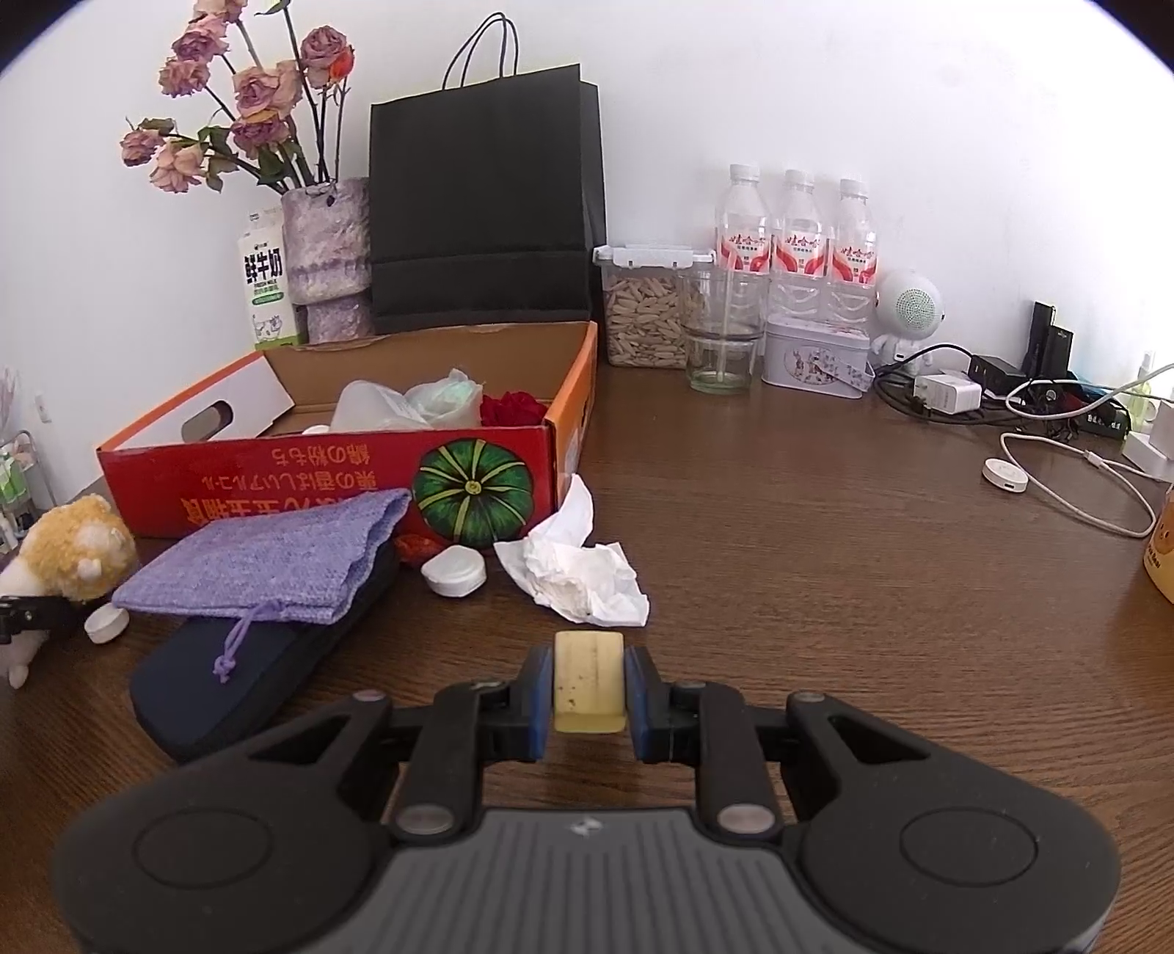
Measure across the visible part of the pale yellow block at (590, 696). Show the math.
Real size ≈ 2.5 cm
Edges: (590, 630), (590, 733)
Size in the image = 733 − 630 = 103 px
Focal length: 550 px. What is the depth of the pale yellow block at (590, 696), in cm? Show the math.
Distance = focal length × real size ÷ size in the image = 550 × 2.5 ÷ 103 = 13.3 cm
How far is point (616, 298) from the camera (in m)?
0.51
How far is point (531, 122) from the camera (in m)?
0.42
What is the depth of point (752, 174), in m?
0.47
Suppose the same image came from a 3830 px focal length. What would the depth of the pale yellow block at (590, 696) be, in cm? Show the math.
Distance = focal length × real size ÷ size in the image = 3830 × 2.5 ÷ 103 = 93.0 cm
